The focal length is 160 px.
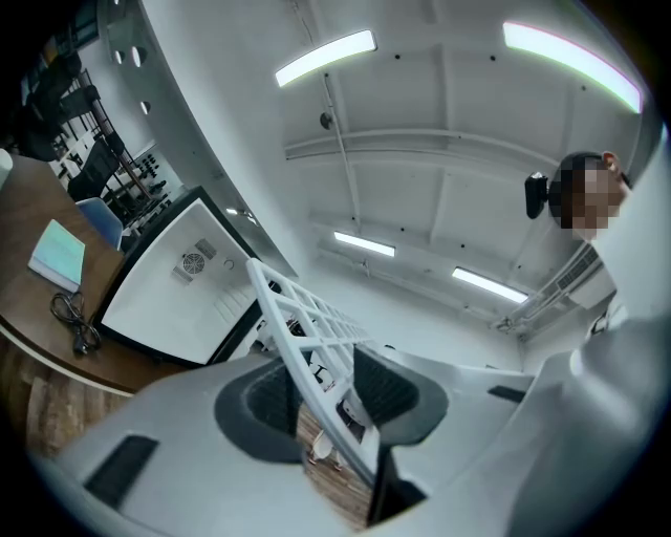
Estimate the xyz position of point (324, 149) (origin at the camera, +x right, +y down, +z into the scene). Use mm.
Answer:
(-166, -1930, 2226)

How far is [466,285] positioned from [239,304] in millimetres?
3386

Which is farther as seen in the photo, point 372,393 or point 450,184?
point 450,184

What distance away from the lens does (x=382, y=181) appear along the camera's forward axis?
88.24 inches

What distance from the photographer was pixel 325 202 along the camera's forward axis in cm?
327.8

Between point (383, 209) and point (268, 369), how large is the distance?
9.525 ft

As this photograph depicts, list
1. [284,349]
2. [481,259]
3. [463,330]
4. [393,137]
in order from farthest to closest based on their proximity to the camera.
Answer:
[463,330] → [481,259] → [393,137] → [284,349]

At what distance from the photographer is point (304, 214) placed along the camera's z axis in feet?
11.983

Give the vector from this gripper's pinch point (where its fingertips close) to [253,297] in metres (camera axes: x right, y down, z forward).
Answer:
(-0.313, 0.057, 0.441)

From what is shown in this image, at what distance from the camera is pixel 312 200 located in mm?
3428

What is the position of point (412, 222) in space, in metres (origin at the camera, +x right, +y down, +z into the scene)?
(1.318, -0.765, 2.476)

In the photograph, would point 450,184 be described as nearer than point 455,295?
Yes

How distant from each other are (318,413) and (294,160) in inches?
137.08

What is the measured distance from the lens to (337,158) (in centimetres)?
222.0

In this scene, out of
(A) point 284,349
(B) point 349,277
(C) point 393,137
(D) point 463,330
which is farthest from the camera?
(B) point 349,277

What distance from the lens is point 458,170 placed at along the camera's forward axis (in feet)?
4.596

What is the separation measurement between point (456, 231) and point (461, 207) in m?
0.426

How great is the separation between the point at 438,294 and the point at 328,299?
2.413 metres

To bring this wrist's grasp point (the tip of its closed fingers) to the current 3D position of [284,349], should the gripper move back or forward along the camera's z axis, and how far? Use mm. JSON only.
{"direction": "back", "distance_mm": 30}

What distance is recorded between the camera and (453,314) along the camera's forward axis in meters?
2.747

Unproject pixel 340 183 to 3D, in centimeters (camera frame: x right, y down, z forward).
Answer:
(10.0, -154.0, 266.8)

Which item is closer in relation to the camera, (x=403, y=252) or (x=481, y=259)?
(x=481, y=259)

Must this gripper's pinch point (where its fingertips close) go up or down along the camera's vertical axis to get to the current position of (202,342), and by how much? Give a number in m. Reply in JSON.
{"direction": "down", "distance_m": 0.231}

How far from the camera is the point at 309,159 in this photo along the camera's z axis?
8.191 ft

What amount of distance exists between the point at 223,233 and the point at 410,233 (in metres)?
2.853

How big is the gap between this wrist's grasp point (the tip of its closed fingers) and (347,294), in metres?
3.628

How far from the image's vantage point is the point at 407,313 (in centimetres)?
307.1
